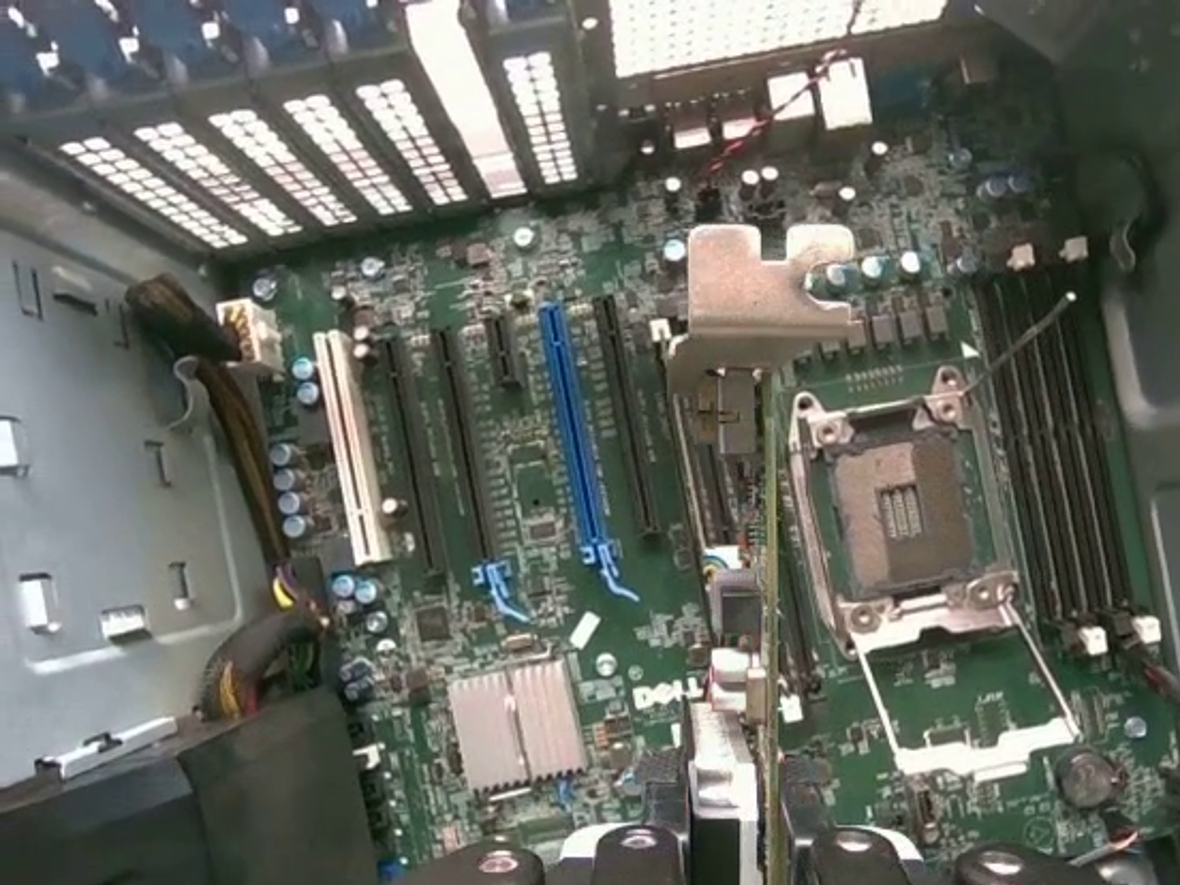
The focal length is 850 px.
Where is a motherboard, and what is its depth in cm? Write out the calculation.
Pixel: (524, 518)
Endpoints: (334, 610), (1122, 446)
Size in pixels = sqrt((1122 - 334)^2 + (610 - 446)^2) = 805 px
Real size: about 30.4 cm
Distance from the camera = focal length * real size / size in pixels = 850 * 30.4 / 805 = 32.1 cm
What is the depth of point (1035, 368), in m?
0.320
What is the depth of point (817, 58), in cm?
29.0
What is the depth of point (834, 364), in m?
0.321
